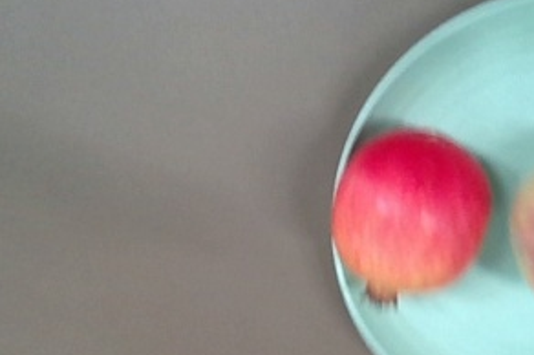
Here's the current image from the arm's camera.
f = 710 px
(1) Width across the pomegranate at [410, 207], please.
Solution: approximately 0.077 meters
